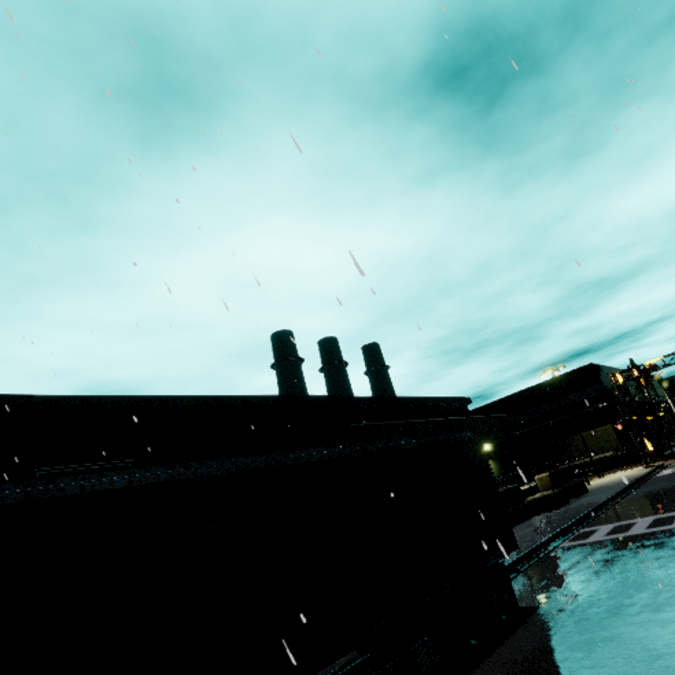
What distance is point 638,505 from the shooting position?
19.4 m

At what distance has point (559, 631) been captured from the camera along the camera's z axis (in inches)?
323

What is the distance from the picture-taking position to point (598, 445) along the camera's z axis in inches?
1666

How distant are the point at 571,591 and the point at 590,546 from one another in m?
4.96

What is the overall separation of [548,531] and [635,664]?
42.4 ft

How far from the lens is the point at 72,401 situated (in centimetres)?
2070

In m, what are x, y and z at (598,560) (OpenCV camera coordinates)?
(7.42, 6.28, 12.26)

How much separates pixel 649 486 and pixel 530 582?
18.0 meters

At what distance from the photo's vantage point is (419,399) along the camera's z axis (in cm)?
3951

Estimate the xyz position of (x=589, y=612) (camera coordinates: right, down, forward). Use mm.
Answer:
(5014, 5436, 8662)

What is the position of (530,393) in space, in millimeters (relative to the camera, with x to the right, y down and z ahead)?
(23425, 6659, 51953)

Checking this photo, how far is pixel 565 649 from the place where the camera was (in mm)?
7378

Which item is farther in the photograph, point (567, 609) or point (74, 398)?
point (74, 398)

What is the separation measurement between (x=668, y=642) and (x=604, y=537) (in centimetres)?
986

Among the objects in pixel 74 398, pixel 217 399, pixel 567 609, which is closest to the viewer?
pixel 567 609

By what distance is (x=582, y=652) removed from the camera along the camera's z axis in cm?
709

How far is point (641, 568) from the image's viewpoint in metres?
10.4

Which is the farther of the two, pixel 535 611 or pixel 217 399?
pixel 217 399

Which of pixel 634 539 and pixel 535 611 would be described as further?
pixel 634 539

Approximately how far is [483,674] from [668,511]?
13346mm

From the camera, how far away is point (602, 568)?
11.3 meters

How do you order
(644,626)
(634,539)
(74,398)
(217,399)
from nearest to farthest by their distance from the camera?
(644,626) → (634,539) → (74,398) → (217,399)

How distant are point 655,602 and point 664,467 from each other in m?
31.6
